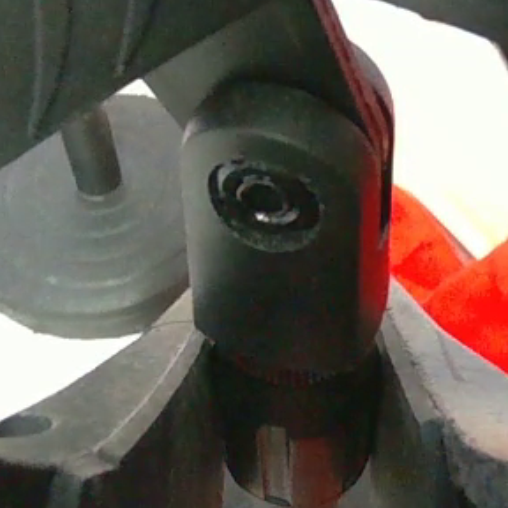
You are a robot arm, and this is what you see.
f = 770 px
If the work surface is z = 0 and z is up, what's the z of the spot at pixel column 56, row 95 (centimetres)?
18.5
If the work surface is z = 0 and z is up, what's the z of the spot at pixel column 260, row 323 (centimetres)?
15.5
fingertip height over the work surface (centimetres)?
11.3
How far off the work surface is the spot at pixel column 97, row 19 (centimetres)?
19.3
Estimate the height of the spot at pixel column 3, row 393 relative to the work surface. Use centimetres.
0.0
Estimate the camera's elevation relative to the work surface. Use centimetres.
24.0
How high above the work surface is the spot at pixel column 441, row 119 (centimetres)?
0.0
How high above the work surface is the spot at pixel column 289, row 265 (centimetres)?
16.5
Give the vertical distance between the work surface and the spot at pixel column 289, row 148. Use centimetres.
18.1
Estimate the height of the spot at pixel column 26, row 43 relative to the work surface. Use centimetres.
19.1
